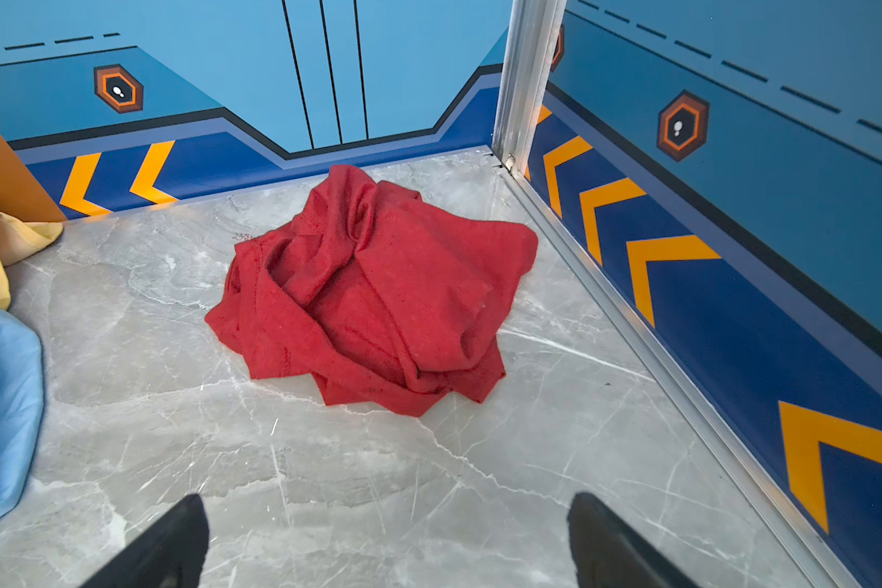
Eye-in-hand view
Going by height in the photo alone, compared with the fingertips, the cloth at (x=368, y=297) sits higher.
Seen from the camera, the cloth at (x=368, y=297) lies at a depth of 26.0 cm.
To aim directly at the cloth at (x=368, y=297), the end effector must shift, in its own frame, down.
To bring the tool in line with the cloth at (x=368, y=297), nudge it left.
